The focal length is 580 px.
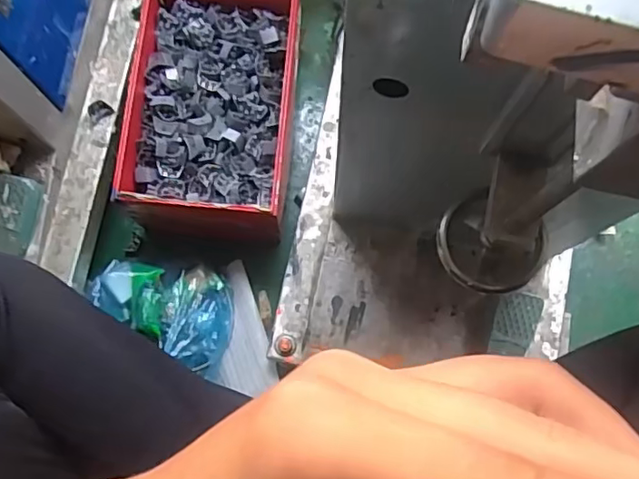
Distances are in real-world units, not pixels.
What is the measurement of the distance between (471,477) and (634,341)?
1.216 ft

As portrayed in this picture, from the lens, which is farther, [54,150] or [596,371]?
[54,150]

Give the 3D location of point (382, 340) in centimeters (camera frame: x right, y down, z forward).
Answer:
(9.3, 15.0, 84.3)

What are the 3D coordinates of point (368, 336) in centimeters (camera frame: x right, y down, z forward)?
(7.3, 14.4, 84.4)

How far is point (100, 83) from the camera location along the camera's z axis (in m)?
0.957

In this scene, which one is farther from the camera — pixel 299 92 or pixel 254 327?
pixel 299 92

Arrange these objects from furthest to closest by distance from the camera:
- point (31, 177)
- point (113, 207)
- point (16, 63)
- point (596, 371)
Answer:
point (113, 207)
point (31, 177)
point (16, 63)
point (596, 371)

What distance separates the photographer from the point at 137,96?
90.7 cm

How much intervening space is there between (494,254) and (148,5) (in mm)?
687

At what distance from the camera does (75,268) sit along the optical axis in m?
0.896

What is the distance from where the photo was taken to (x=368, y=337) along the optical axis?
2.769ft

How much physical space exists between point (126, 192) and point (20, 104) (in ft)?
0.556

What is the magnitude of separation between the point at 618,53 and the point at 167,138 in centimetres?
84.2

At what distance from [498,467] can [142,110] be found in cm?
89.5

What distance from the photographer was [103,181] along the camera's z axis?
91.9 centimetres

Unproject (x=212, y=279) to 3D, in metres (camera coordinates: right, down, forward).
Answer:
(-0.172, 0.068, 0.943)

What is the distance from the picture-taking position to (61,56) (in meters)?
0.887

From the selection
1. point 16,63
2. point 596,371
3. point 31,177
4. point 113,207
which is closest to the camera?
point 596,371

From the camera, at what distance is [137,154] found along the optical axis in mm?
901

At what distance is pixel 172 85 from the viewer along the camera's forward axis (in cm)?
91.3

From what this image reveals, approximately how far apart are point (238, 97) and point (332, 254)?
11.37 inches

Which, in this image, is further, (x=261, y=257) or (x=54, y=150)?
(x=261, y=257)

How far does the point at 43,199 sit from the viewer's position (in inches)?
34.40
